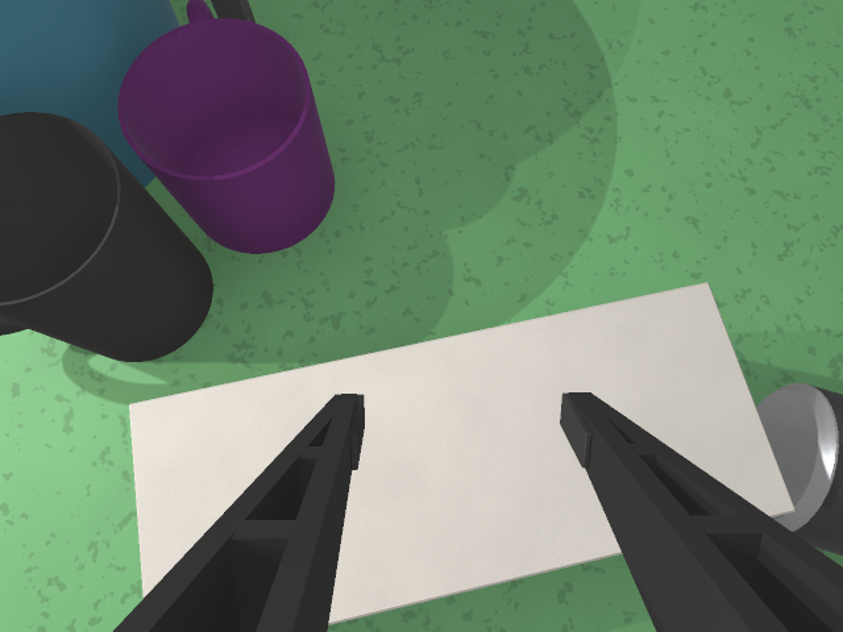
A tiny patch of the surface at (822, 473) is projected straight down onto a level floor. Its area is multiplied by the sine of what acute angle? 43°
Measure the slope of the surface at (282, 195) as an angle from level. 90°
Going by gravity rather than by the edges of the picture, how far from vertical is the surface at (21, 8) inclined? 1°
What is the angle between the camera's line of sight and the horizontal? 74°
